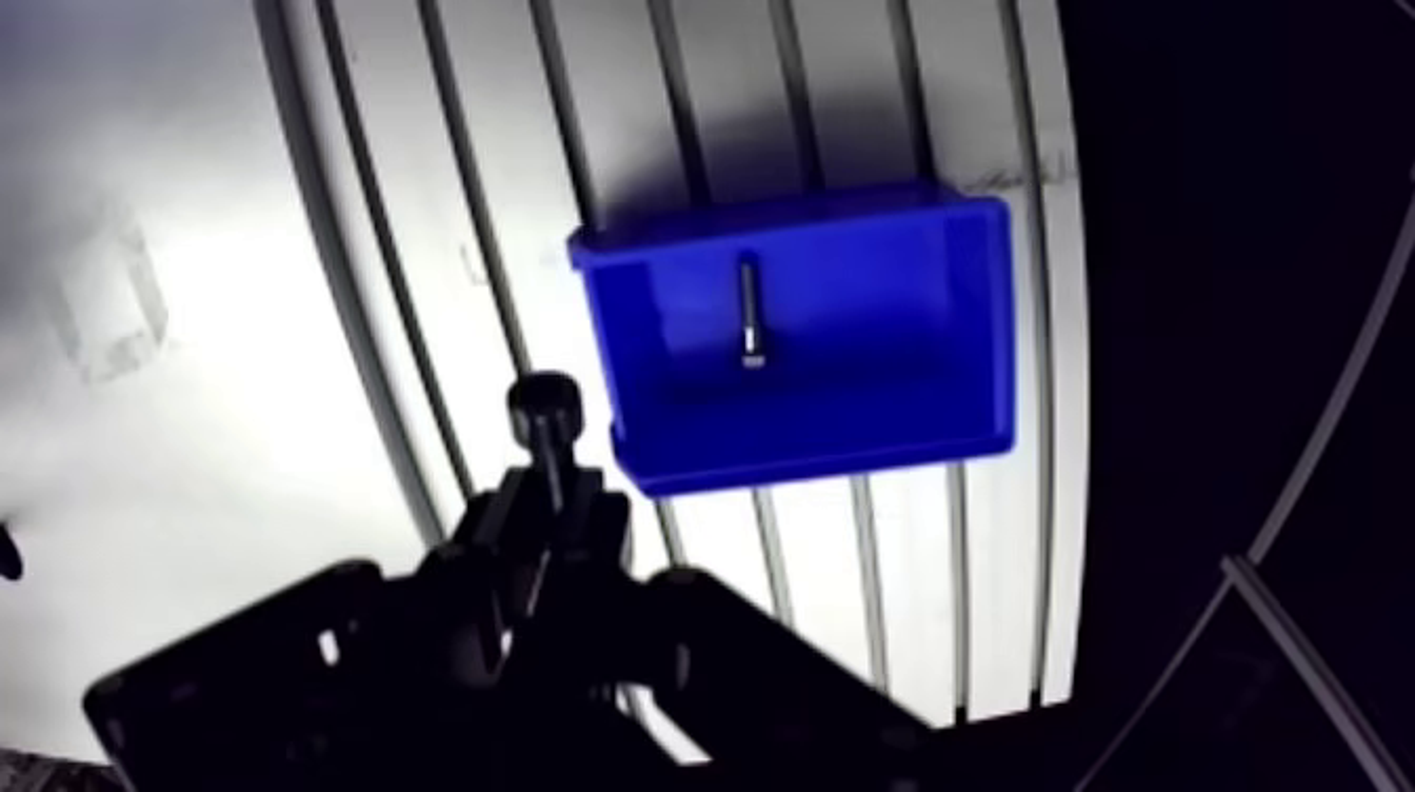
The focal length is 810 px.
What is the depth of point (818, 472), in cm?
31.5
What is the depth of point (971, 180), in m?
0.334
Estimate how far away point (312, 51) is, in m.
0.318
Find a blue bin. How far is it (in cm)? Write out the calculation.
Location: (872, 264)
Edges: (603, 365), (1012, 309)
Span in the image = sqrt((1012 - 603)^2 + (365 - 309)^2) = 413 px
Actual span: about 16.9 cm
Distance = focal length * actual span / span in the image = 810 * 16.9 / 413 = 33.1 cm
